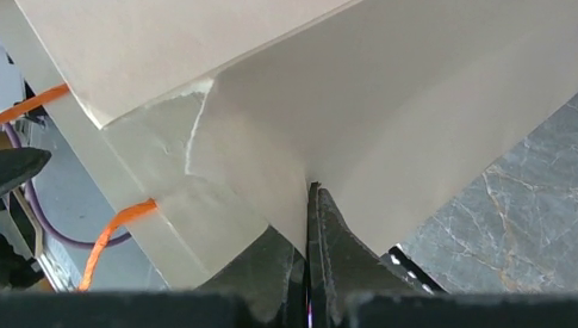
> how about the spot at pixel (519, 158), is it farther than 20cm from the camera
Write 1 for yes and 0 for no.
1
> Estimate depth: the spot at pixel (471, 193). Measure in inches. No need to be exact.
14
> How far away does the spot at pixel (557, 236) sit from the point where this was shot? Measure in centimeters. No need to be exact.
31
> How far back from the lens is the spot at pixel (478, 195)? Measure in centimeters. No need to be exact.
35
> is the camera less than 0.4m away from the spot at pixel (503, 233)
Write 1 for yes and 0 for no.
1
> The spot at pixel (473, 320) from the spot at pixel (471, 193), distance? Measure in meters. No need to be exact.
0.34
